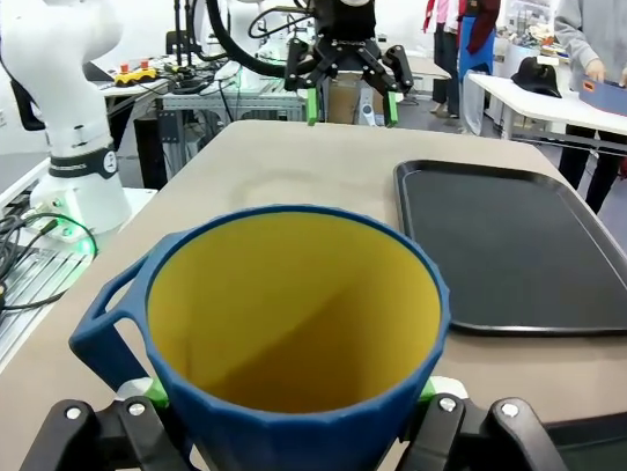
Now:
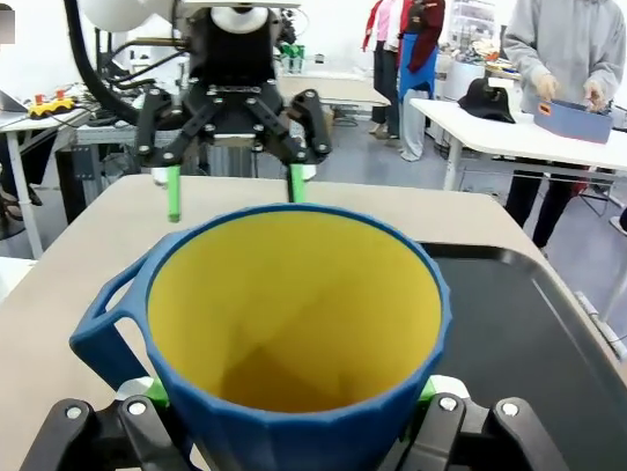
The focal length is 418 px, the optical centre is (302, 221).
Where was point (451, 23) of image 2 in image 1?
[508, 8]
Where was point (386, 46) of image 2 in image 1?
[446, 28]
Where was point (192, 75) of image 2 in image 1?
[320, 32]
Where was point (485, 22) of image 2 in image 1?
[540, 7]
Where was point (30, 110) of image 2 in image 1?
[116, 79]
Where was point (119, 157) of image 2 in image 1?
[196, 126]
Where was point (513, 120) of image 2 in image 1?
[559, 95]
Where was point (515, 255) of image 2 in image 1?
[549, 179]
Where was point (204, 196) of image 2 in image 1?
[307, 133]
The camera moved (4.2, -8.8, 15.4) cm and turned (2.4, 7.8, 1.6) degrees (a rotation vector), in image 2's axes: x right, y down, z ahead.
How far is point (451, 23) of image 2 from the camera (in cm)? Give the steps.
Match in image 1: (508, 8)
Lens distortion: too large to triangulate
Depth ~ 395.4 cm
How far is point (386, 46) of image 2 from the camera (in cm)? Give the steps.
Match in image 1: (446, 28)
Lens distortion: too large to triangulate
Depth ~ 366.5 cm
